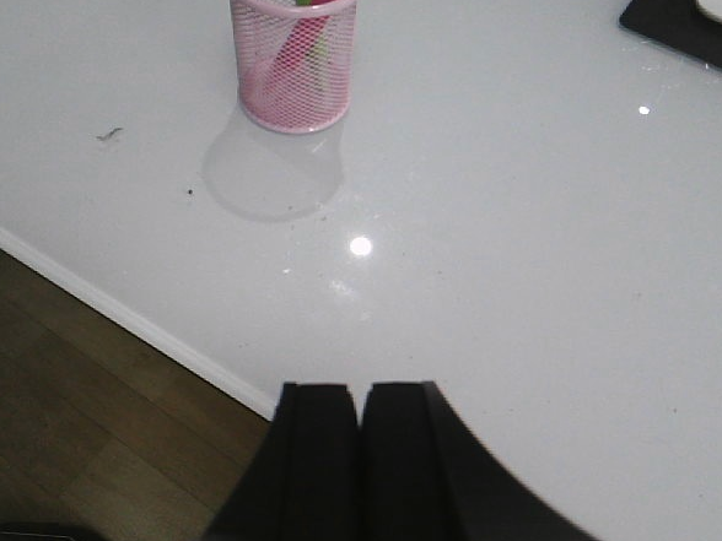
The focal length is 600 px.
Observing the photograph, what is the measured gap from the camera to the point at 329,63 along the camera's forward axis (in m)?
0.388

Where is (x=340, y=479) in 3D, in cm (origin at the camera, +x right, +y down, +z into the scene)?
(-0.3, 2.9, 8.5)

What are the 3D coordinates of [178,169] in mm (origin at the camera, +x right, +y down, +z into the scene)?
(-122, -67, 403)

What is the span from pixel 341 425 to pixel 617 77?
48.4cm

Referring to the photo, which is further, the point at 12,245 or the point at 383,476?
the point at 12,245

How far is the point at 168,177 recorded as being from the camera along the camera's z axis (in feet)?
1.307

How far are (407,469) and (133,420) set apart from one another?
1052 mm

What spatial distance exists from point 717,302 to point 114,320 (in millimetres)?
365

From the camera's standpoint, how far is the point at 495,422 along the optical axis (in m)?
0.330

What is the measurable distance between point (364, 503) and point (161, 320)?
0.282 m

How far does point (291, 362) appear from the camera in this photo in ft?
1.102

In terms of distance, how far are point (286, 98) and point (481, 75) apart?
171 millimetres

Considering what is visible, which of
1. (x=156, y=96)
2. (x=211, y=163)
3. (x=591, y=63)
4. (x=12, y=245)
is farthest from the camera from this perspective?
(x=591, y=63)

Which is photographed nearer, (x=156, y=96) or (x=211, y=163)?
(x=211, y=163)

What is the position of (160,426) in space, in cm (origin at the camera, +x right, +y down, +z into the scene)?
(-34.3, 26.6, 103.5)

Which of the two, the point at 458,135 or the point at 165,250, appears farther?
the point at 458,135

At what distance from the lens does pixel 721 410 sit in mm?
346

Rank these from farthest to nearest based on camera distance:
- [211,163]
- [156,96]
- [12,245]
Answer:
[156,96]
[211,163]
[12,245]

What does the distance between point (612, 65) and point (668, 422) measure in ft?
0.994

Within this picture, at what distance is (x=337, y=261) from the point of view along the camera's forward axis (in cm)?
37.5

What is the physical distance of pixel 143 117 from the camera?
42.5 centimetres

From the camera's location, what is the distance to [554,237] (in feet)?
1.317

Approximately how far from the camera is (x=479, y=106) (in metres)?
0.463
